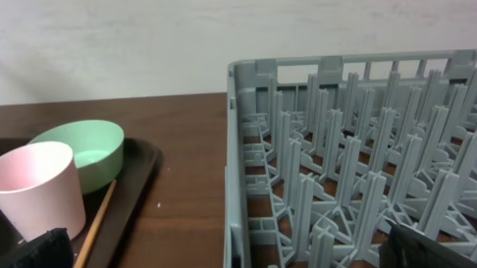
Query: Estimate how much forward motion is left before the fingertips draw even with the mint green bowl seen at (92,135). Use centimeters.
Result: 32.3 cm
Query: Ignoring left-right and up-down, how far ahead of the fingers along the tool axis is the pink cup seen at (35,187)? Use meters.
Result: 0.141 m
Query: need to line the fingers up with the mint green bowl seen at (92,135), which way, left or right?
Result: left
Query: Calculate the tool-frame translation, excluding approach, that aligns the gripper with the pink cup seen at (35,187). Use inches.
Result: 5.9 in left / 2.7 in down
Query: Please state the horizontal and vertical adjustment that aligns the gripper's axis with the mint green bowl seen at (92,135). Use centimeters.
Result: 17.9 cm left / 10.7 cm down
